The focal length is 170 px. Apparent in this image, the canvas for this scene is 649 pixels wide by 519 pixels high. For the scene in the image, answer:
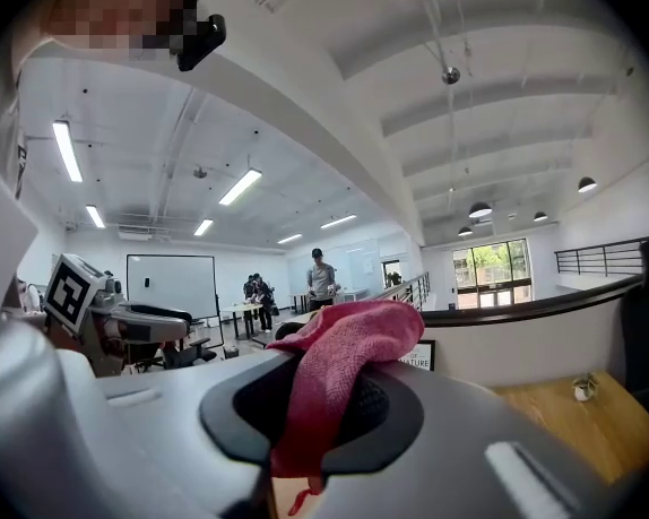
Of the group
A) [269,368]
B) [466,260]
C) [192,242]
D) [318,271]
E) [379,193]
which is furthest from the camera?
[466,260]

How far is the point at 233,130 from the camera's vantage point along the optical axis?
2.169 meters

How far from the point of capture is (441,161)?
321.1cm

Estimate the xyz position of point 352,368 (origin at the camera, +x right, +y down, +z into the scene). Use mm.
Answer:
(14, 52, 73)

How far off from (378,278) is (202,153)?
527.8cm

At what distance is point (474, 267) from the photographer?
16.284ft

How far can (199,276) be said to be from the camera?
2.077 meters

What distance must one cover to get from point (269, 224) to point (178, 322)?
6469 mm

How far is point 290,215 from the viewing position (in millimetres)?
5780

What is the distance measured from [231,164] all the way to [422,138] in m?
3.838

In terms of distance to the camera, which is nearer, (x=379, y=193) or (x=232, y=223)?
(x=379, y=193)

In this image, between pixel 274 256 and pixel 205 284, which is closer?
pixel 205 284

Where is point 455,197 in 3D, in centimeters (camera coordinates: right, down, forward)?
(409.1, -196.5, 446.5)

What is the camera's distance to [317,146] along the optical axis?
1.115 metres

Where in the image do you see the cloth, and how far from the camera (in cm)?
(331,372), 7.4 cm

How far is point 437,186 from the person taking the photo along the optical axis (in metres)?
4.212

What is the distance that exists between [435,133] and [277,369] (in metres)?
4.185

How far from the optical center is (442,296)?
223.22 inches
